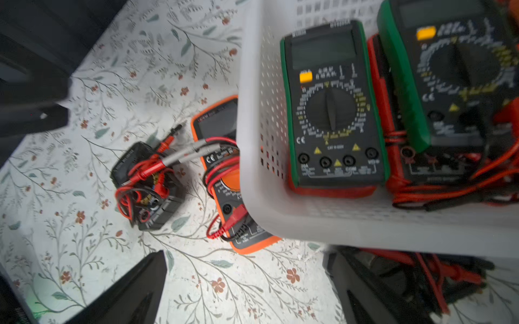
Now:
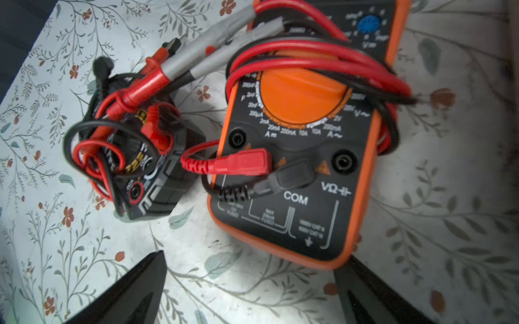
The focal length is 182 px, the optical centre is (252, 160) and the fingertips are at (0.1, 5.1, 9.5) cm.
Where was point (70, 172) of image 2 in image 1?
[82, 188]
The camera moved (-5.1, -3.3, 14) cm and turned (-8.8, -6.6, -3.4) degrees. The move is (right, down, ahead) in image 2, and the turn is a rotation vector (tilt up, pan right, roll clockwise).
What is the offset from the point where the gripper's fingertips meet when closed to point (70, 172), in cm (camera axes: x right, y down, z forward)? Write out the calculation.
In image 1: (82, 188)
Lens distortion: small
Without the rotation = (82, 188) rotated by (8.8, 6.6, 3.4) degrees = (118, 150)
Disparity in x = 118 - 70 = 48 px
Pixels from centre = 118 - 252 = -134 px
Depth = (focal length · move right - pixels from centre · move ahead) / disparity = (182 · (-5.1) - (-134) · 14) / 48 = (-928.2 - (-1876)) / 48 = 947.8 / 48 = 19.7 cm
Right of the camera = (x - centre x) · depth / focal length = (70 - 252) · 19.7 / 182 = -19.7 cm
Down from the camera = (y - centre y) · depth / focal length = (172 - 160) · 19.7 / 182 = 1.3 cm
Offset = (right, down, depth) - fingertips = (-19.7, 1.3, 19.7) - (0.1, 5.1, 9.5) = (-19.8, -3.8, 10.2) cm
Between the fingers? no
